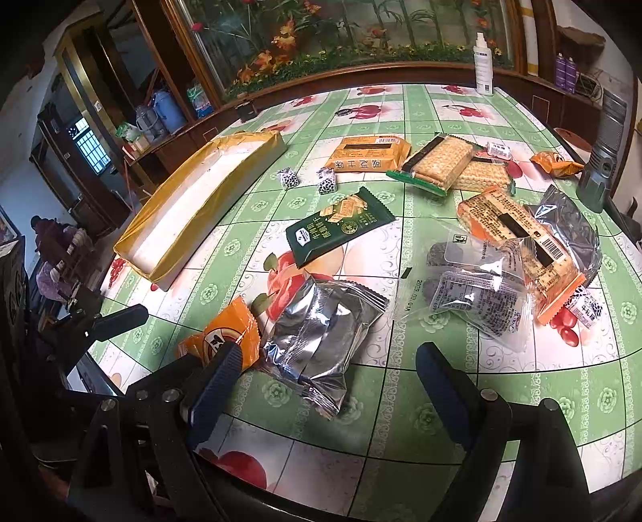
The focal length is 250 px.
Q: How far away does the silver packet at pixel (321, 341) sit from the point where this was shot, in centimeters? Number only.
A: 14.4
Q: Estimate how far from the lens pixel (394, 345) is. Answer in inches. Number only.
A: 6.1
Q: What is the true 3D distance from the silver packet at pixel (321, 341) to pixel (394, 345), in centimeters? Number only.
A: 4.9
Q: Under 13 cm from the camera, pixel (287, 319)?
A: No.
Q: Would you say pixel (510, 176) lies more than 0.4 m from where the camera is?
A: No.
